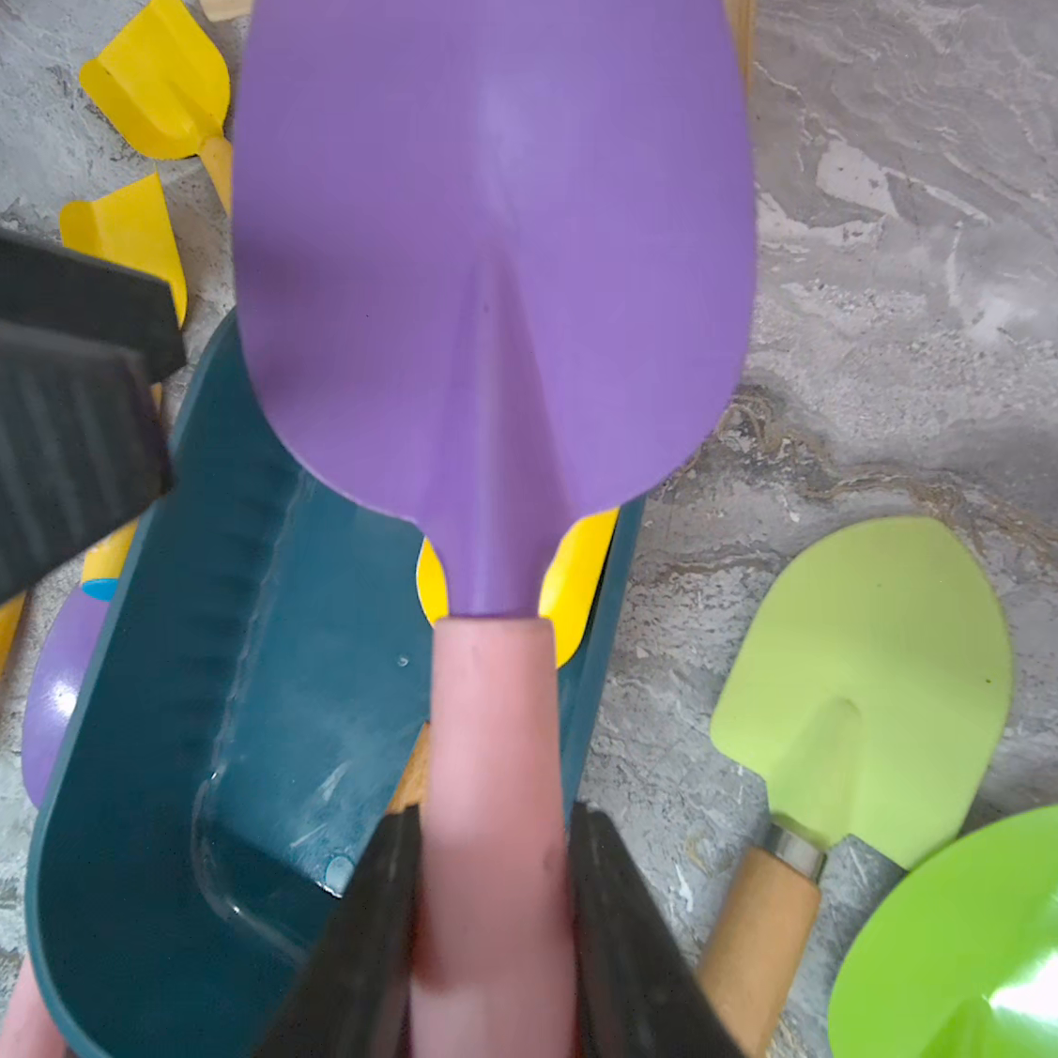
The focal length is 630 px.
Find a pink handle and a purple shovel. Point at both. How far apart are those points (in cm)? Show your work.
Pink handle: at (494, 911), depth ≈ 7.6 cm
Purple shovel: at (494, 222), depth ≈ 8.7 cm
Offset in the image plane ≈ 8.2 cm
Depth offset = 8.7 − 7.6 = 1.1 cm
Distance = √(offset in the image plane² + depth offset²) = √(8.2² + 1.1²) = 8.3 cm
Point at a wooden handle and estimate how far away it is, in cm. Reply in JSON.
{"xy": [744, 970], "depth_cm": 17.8}
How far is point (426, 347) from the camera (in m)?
0.091
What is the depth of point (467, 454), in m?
0.090
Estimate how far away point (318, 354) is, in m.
0.092
